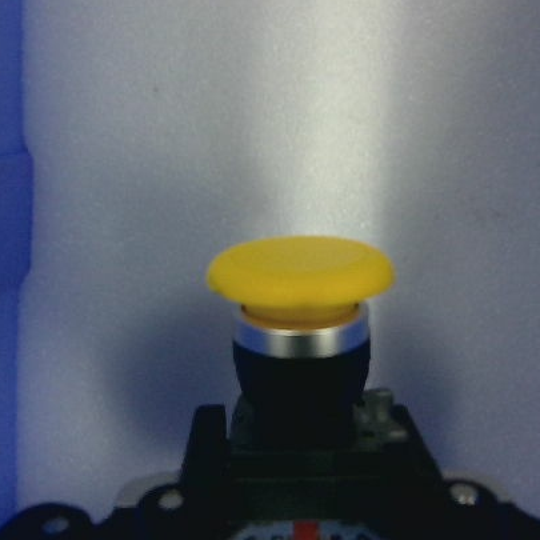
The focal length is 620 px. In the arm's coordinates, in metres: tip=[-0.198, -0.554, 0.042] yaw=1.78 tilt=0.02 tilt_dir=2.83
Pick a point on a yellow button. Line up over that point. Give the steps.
Yellow button: pixel (303, 280)
Where the gripper would land: (300, 443)
Offset right in the picture ≈ 0.000 m
Offset up in the picture ≈ 0.047 m
Picture right, in the arm's axes = (cos(yaw), sin(yaw)) = (cos(1.78), sin(1.78)) = (-0.208, 0.978)
Picture up, in the arm's axes = (-sin(yaw), cos(yaw)) = (-0.978, -0.208)
Move = offset right × picture right + offset up × picture up = 0.000 × (-0.208, 0.978) + 0.047 × (-0.978, -0.208) = (-0.046, -0.010) m
Target = tip + move = (-0.198, -0.554) + (-0.046, -0.010) = (-0.244, -0.564) m
Length of the move = √((-0.046)² + (-0.010)²) = 0.047 m
Lined up before moving (within 0.02 m)? 0.047 ≥ 0.02, so no
